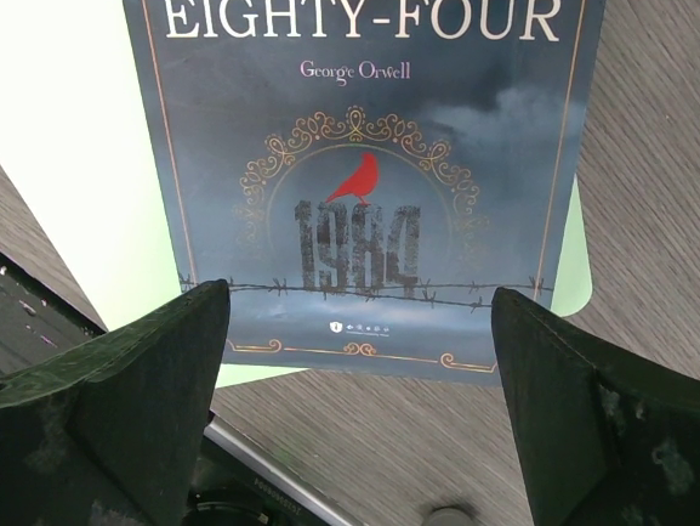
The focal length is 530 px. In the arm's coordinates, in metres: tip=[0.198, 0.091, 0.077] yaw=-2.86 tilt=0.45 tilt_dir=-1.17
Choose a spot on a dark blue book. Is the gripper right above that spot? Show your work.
Dark blue book: at (365, 71)
Going straight down, the gripper lands at: (366, 228)
Gap right in the image ≈ -0.001 m
Gap up in the image ≈ 0.055 m
Image right, in the arm's axes = (cos(yaw), sin(yaw)) = (cos(-2.86), sin(-2.86)) = (-0.961, -0.278)
Image up, in the arm's axes = (-sin(yaw), cos(yaw)) = (0.278, -0.961)
Move = gap right × image right + gap up × image up = -0.001 × (-0.961, -0.278) + 0.055 × (0.278, -0.961) = (0.016, -0.053) m
Target = tip + move = (0.198, 0.091) + (0.016, -0.053) = (0.214, 0.038) m
Distance to move = √(0.016² + (-0.053)²) = 0.055 m
Lined up (within 0.02 m)? 0.055 ≥ 0.02, so no
